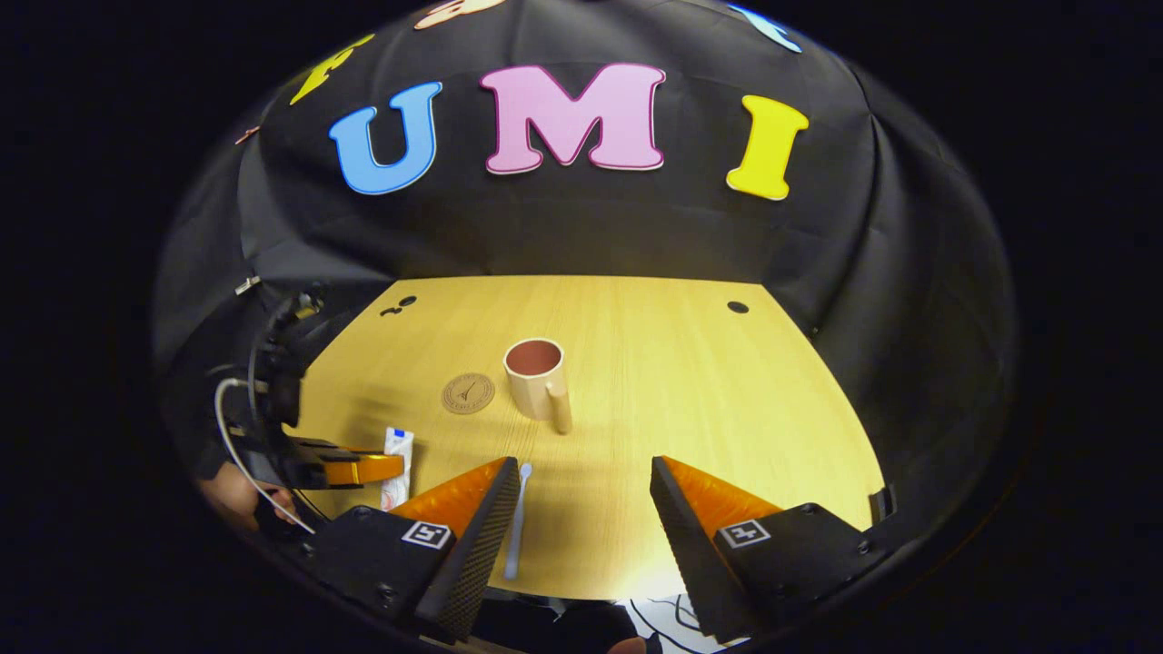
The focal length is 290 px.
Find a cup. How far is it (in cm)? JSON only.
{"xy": [534, 357], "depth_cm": 37.4}
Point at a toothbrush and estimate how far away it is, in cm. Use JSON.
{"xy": [527, 466], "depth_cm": 30.3}
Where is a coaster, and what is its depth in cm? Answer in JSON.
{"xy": [466, 396], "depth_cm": 39.7}
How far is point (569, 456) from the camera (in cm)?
31.4
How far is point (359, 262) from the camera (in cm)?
63.9
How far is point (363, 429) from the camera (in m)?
0.33
